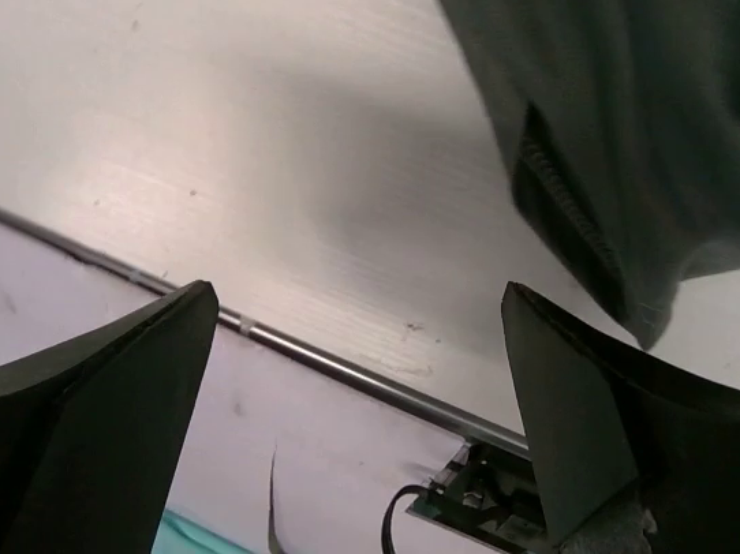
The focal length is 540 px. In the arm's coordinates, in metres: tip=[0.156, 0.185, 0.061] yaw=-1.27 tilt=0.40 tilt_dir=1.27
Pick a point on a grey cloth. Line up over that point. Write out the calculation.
Grey cloth: at (636, 36)
Where the gripper would land: (412, 197)
Error right in the picture ≈ 0.057 m
Error up in the picture ≈ 0.063 m
Picture right, in the arm's axes = (cos(yaw), sin(yaw)) = (cos(-1.27), sin(-1.27)) = (0.296, -0.955)
Picture up, in the arm's axes = (-sin(yaw), cos(yaw)) = (0.955, 0.296)
Move = error right × picture right + error up × picture up = 0.057 × (0.296, -0.955) + 0.063 × (0.955, 0.296) = (0.077, -0.036) m
New position = tip + move = (0.156, 0.185) + (0.077, -0.036) = (0.233, 0.149) m
Length of the move = √(0.077² + (-0.036)²) = 0.085 m
Lined up before the move (within 0.02 m)? 0.085 ≥ 0.02, so no
